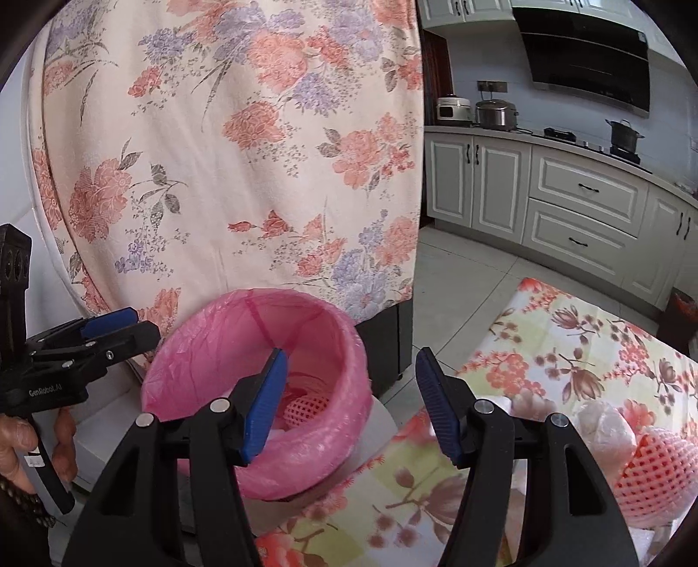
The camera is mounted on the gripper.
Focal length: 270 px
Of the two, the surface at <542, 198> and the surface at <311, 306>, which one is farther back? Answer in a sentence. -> Depth comparison of the surface at <542, 198> and the surface at <311, 306>: the farther is the surface at <542, 198>.
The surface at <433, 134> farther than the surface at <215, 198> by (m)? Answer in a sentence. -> The range offset of the surface at <433, 134> beyond the surface at <215, 198> is 1.210 meters.
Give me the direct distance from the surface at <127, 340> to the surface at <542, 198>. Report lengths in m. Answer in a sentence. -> A straight line from the surface at <127, 340> to the surface at <542, 198> would be 1.729 meters long.
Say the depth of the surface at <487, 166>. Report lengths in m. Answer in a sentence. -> From the viewpoint of this photo, the surface at <487, 166> is 1.382 meters away.
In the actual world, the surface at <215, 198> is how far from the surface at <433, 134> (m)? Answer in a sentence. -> The vector from the surface at <215, 198> to the surface at <433, 134> has a length of 1.689 meters.
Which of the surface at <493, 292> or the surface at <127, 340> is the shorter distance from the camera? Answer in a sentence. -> Of the two, the surface at <493, 292> and the surface at <127, 340>, the one nearest the camera is the surface at <127, 340>.
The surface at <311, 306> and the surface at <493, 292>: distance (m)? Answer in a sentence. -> The surface at <493, 292> lies at a distance from the surface at <311, 306> of about 1.283 meters.
